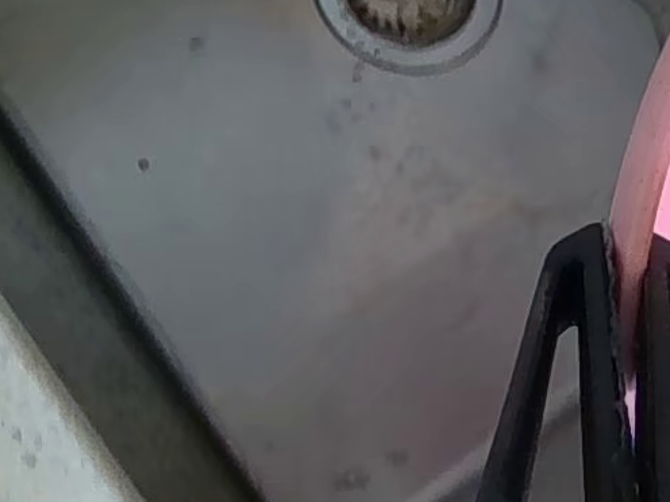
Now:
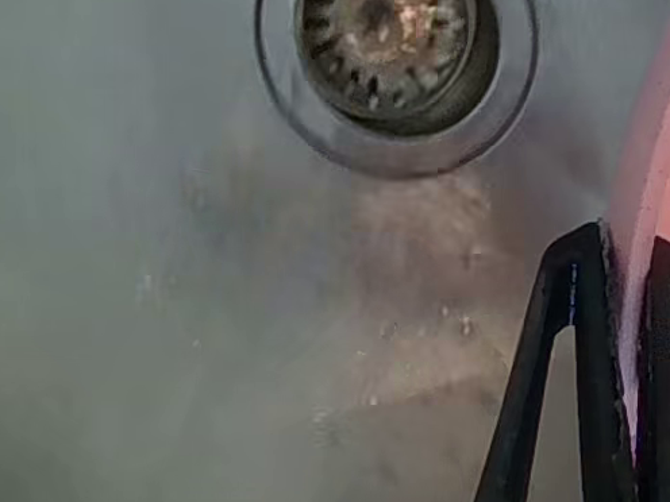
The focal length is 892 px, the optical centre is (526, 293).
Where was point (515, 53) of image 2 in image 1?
out of view
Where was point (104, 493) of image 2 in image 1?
[329, 340]
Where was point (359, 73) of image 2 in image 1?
[388, 24]
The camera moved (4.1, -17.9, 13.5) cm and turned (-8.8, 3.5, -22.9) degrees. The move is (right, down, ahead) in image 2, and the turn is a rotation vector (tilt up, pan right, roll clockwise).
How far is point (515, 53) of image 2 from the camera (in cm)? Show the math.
Match in image 1: out of view, so can't triangulate
Estimated depth ≈ 39.8 cm
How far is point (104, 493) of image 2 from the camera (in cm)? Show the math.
Match in image 1: (329, 340)
Lens distortion: small
Without the rotation = (329, 340) rotated by (8.8, -3.5, 22.9) degrees = (295, 112)
Disparity in y = 112 − 493 = -381 px
Pixels from centre = 112 − 293 = -181 px
Depth = (focal length × move down − pixels from centre × move ahead) / disparity = (892 × (-17.9) − (-181) × 13.5) / (-381) = (-15966.8 − (-2443.5)) / (-381) = -13523.3 / (-381) = 35.5 cm
